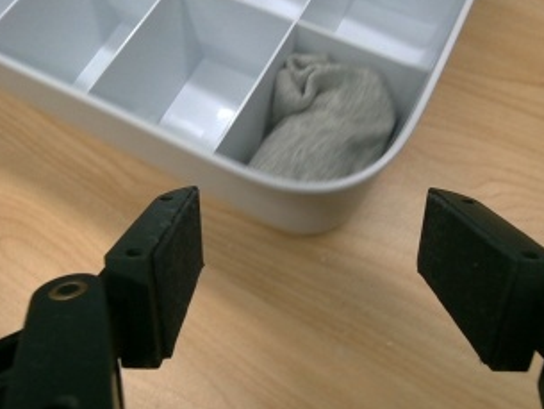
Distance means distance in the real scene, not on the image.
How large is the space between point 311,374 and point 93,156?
0.160 metres

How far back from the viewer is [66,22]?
208 mm

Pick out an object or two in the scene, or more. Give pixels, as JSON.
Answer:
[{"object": "white divided tray", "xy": [123, 129]}]

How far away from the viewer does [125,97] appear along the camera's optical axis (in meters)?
0.182

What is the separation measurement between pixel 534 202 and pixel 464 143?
0.044 meters

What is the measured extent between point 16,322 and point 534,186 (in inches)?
10.43

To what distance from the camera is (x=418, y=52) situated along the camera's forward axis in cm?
22.0

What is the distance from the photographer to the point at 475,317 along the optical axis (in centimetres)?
7.9

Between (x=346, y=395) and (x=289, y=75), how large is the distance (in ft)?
0.465

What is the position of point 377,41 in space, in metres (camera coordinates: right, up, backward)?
(0.062, 0.095, -0.224)

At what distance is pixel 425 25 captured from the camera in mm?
224

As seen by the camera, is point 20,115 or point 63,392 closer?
point 63,392

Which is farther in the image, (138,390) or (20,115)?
(20,115)

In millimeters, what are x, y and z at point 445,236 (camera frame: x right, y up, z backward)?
(41, -8, -90)

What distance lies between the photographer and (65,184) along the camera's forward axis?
0.211 m

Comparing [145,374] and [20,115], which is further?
[20,115]

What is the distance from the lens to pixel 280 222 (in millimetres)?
174

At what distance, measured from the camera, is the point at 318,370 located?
0.173 meters
